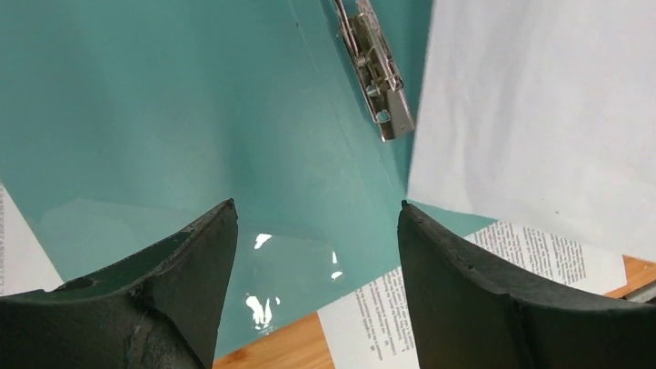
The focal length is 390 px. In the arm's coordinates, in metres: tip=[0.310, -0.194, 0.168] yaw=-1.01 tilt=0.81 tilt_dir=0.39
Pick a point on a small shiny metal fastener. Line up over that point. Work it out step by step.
Small shiny metal fastener: at (379, 75)
Where the gripper would land: (280, 167)
Gap right in the image ≈ 0.073 m
Gap up in the image ≈ 0.070 m
Image right, in the arm's axes = (cos(yaw), sin(yaw)) = (cos(-1.01), sin(-1.01)) = (0.532, -0.847)
Image up, in the arm's axes = (-sin(yaw), cos(yaw)) = (0.847, 0.532)
Move = gap right * image right + gap up * image up = 0.073 * (0.532, -0.847) + 0.070 * (0.847, 0.532) = (0.098, -0.025) m
New position = tip + move = (0.310, -0.194) + (0.098, -0.025) = (0.408, -0.219) m
Length of the move = sqrt(0.098^2 + (-0.025)^2) = 0.101 m
Lined up already (within 0.02 m)? 0.101 >= 0.02, so no
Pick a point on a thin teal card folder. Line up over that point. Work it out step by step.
Thin teal card folder: at (144, 71)
Where the gripper would land: (280, 167)
Gap right in the image ≈ -0.097 m
Gap up in the image ≈ 0.068 m
Image right, in the arm's axes = (cos(yaw), sin(yaw)) = (cos(-1.01), sin(-1.01)) = (0.532, -0.847)
Image up, in the arm's axes = (-sin(yaw), cos(yaw)) = (0.847, 0.532)
Move = gap right * image right + gap up * image up = -0.097 * (0.532, -0.847) + 0.068 * (0.847, 0.532) = (0.006, 0.118) m
New position = tip + move = (0.310, -0.194) + (0.006, 0.118) = (0.316, -0.076) m
Length of the move = sqrt(0.006^2 + 0.118^2) = 0.118 m
Lined up already (within 0.02 m)? 0.118 >= 0.02, so no
